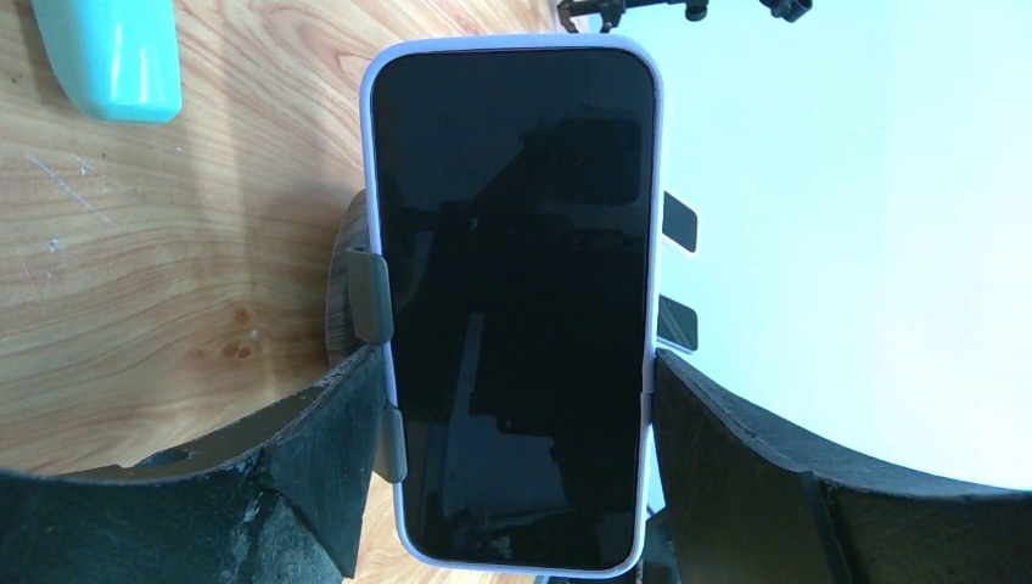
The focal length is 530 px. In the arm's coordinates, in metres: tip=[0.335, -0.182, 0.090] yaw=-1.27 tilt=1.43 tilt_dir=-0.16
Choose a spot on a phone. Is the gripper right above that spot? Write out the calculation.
Phone: at (510, 121)
Spot straight below the gripper: (520, 358)
Offset right in the image ≈ -0.032 m
Offset up in the image ≈ 0.055 m
Image right, in the arm's axes = (cos(yaw), sin(yaw)) = (cos(-1.27), sin(-1.27)) = (0.296, -0.955)
Image up, in the arm's axes = (-sin(yaw), cos(yaw)) = (0.955, 0.296)
Move = offset right × image right + offset up × image up = -0.032 × (0.296, -0.955) + 0.055 × (0.955, 0.296) = (0.043, 0.047) m
Target = tip + move = (0.335, -0.182) + (0.043, 0.047) = (0.378, -0.135) m
Length of the move = √(0.043² + 0.047²) = 0.064 m
Lined up (within 0.02 m)? 0.064 ≥ 0.02, so no
